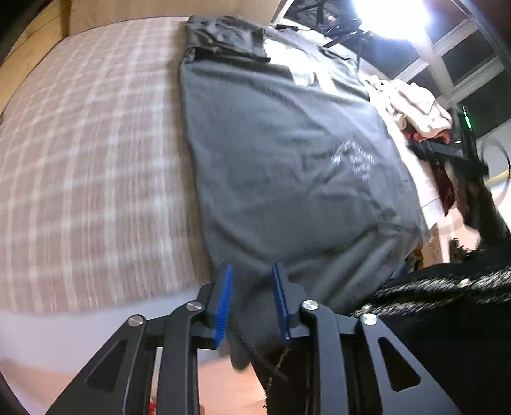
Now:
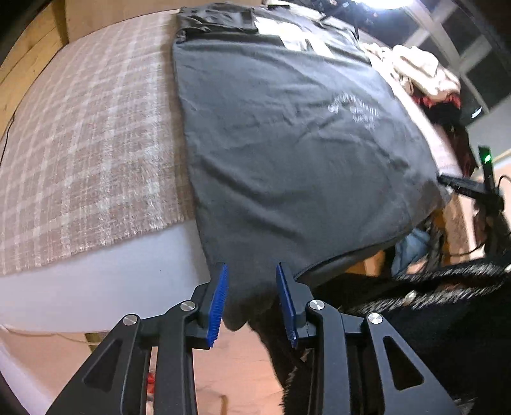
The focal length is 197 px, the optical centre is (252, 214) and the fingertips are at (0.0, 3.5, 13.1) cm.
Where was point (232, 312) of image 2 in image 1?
[237, 351]
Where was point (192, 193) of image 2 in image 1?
[207, 258]
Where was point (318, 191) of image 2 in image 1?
[318, 250]
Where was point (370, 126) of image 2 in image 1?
[367, 176]
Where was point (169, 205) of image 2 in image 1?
[183, 266]
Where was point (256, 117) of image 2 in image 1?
[266, 172]
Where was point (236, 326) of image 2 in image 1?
[240, 365]
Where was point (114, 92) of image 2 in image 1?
[115, 116]
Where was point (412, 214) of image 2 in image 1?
[394, 261]
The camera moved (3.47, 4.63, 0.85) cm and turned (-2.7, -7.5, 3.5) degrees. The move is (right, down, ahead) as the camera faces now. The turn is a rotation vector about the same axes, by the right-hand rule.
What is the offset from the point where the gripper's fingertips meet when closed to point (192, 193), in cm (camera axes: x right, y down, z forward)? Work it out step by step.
Same point in image 1: (207, 258)
Lens distortion: small
Corrected for the turn = (207, 258) rotated by (2.7, 7.5, -3.5) degrees = (236, 249)
Shift in y = 249 - 193 = 56 px
Pixels from centre = 249 - 214 = 35 px
Depth = (focal length * move down - pixels from centre * move ahead) / shift = (197 * 4.63 - 35 * 0.85) / 56 = (912.11 - 29.75) / 56 = 882.36 / 56 = 15.8 cm
Right of the camera ≈ -5.0 cm
Down from the camera ≈ -1.8 cm
From the fingertips = (right, down, depth) - fingertips = (-5.0, -1.8, 15.8) - (0.0, 3.5, 13.1) = (-5.0, -5.3, 2.7) cm
Between the fingers? no
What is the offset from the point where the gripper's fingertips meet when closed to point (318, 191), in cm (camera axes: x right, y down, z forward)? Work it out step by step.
Same point in image 1: (318, 250)
Lens distortion: small
Corrected for the turn = (318, 250) rotated by (2.7, 7.5, -3.5) degrees = (350, 237)
Shift in y = 237 - 191 = 46 px
Pixels from centre = 237 - 214 = 23 px
Depth = (focal length * move down - pixels from centre * move ahead) / shift = (197 * 4.63 - 23 * 0.85) / 46 = (912.11 - 19.55) / 46 = 892.56 / 46 = 19.4 cm
Right of the camera ≈ 6.8 cm
Down from the camera ≈ -2.4 cm
From the fingertips = (right, down, depth) - fingertips = (6.8, -2.4, 19.4) - (0.0, 3.5, 13.1) = (6.8, -5.9, 6.3) cm
Between the fingers? no
